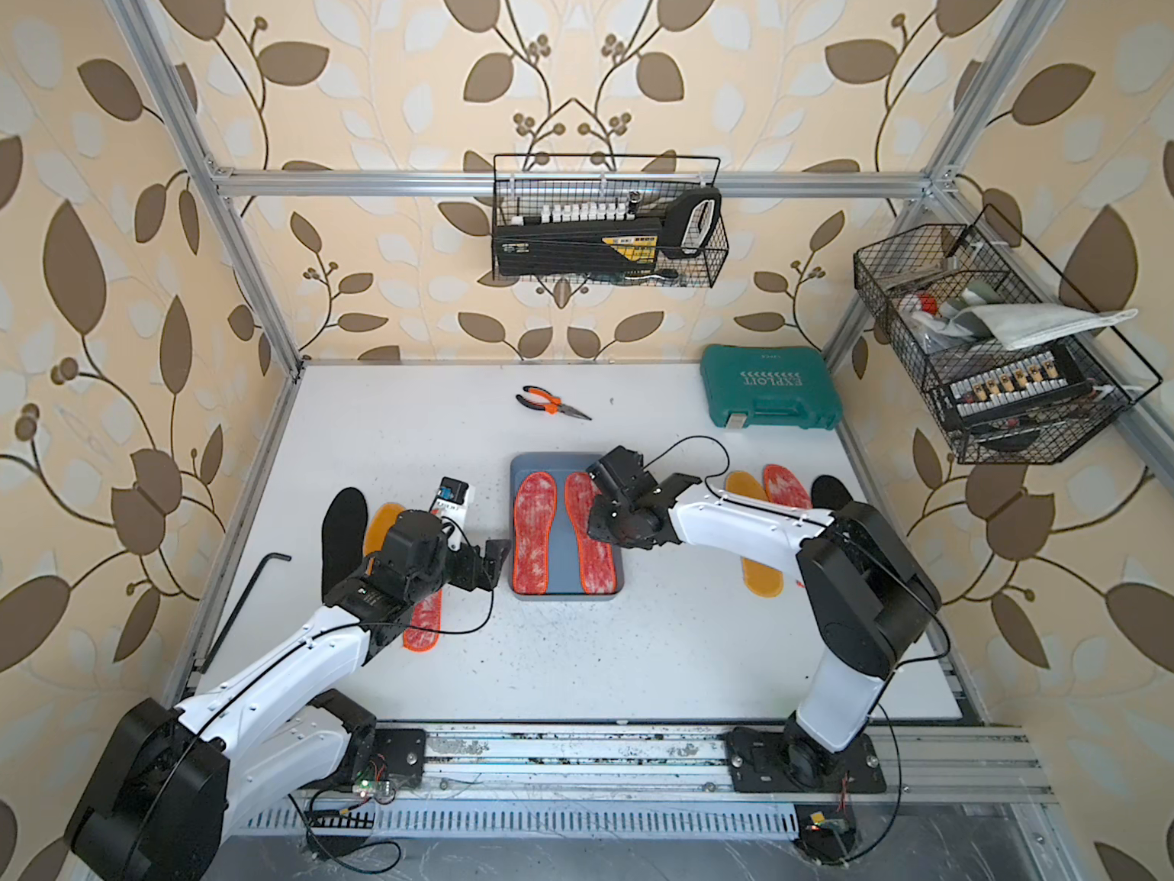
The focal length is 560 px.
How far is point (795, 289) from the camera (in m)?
1.119
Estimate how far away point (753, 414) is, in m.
1.086
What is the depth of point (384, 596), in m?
0.638
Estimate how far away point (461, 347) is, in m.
1.224
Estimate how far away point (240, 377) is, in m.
1.076
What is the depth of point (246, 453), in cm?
111.7
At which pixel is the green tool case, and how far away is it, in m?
(745, 385), 1.129 m
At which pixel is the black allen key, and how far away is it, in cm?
(268, 555), 94.6 cm
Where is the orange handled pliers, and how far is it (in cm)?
(554, 405), 114.0 cm
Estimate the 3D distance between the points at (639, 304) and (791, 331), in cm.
34.4
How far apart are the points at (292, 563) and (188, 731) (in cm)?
52.2
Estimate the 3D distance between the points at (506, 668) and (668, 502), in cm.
37.8
